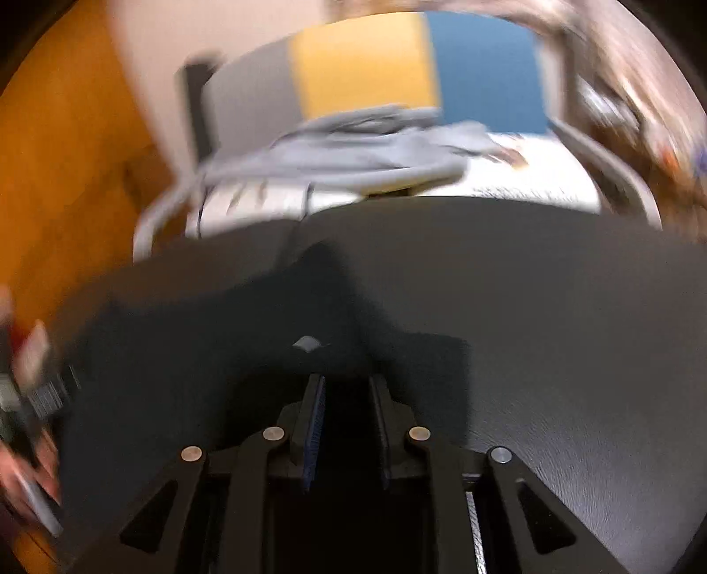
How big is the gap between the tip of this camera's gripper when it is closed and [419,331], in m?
0.056

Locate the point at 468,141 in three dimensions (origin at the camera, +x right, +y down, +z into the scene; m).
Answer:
(0.257, -0.351, 0.460)

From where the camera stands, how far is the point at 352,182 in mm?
516

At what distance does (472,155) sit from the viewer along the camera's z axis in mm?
456

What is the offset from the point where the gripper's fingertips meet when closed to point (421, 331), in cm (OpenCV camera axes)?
(4.3, -2.2, 3.1)

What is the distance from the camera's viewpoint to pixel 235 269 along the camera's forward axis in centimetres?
24.5

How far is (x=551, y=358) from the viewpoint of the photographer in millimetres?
126

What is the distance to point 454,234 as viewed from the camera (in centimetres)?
21.4

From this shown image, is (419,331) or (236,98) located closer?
(419,331)

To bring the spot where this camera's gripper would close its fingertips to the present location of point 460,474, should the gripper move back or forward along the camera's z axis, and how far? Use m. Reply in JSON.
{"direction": "back", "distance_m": 0.074}

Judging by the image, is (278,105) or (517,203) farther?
(278,105)

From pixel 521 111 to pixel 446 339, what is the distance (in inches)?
30.79

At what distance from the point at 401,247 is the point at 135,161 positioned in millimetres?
1311

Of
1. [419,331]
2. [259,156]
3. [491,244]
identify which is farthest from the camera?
[259,156]

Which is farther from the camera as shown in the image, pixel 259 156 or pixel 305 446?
pixel 259 156

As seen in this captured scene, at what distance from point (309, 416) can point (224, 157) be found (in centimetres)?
98.7

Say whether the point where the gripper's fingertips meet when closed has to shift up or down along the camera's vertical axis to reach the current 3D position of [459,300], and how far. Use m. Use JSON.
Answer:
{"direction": "up", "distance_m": 0.041}

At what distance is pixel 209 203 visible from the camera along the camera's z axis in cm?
62.4

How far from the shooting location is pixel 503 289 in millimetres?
167

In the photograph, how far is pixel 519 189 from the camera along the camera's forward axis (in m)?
0.406

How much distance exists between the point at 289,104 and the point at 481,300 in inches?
31.52

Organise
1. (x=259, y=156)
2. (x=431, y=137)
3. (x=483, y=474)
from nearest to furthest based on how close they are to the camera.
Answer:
1. (x=483, y=474)
2. (x=431, y=137)
3. (x=259, y=156)

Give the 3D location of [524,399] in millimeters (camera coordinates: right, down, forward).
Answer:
(94, 50, 117)

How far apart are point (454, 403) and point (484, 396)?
20 mm

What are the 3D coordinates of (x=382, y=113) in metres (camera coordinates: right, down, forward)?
(0.081, -0.457, 0.523)

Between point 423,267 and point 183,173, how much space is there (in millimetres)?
1457

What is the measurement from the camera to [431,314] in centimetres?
16.7
